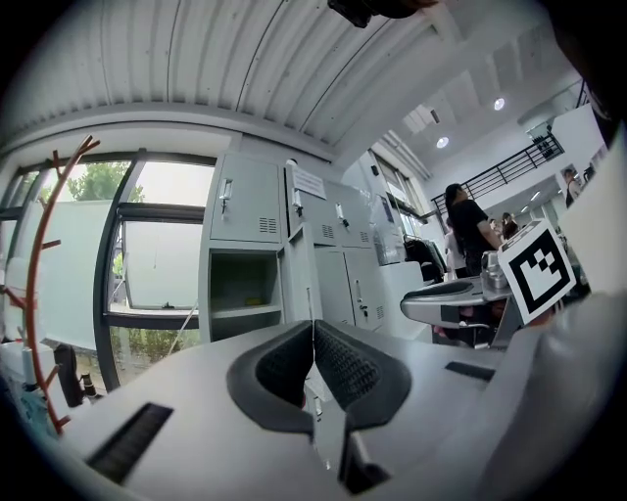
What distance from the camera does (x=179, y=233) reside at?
41.56 inches

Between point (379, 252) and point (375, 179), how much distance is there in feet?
6.587

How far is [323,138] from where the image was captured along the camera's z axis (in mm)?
1675

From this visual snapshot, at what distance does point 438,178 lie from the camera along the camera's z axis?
4.518 meters

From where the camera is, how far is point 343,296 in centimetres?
67.3

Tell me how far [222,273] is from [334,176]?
1.684m

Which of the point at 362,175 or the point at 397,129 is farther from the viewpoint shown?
the point at 397,129

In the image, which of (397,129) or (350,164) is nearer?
(350,164)

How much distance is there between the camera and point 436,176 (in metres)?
4.571

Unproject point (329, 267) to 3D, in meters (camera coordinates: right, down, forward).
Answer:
(0.081, 0.091, 0.682)

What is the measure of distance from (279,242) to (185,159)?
1.612 metres

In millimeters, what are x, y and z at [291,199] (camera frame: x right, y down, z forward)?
(-95, -225, 659)

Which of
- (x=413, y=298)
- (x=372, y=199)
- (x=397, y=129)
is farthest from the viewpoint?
(x=397, y=129)

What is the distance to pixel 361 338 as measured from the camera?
77 mm

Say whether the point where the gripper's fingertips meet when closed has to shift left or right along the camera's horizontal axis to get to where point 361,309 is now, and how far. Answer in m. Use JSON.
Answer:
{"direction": "right", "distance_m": 0.246}

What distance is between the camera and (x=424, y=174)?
490.8 cm

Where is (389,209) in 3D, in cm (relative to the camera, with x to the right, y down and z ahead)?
(128.1, -63.6, 226.5)

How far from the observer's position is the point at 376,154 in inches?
155.45

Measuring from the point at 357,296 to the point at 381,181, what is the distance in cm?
264.4

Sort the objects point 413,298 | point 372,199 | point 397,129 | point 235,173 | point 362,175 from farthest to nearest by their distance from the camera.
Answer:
point 397,129, point 362,175, point 372,199, point 235,173, point 413,298

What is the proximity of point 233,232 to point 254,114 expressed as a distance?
1573 millimetres

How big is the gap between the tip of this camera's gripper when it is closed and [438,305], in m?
0.134

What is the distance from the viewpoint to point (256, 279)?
84.7 cm

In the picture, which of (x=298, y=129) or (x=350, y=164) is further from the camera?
(x=350, y=164)

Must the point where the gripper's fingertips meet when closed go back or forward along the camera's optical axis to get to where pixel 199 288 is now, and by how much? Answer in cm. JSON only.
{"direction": "forward", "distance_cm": 28.6}

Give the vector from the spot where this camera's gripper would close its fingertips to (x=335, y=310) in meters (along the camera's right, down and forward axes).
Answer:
(0.095, 0.225, 0.515)

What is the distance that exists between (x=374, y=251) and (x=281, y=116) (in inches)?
66.98
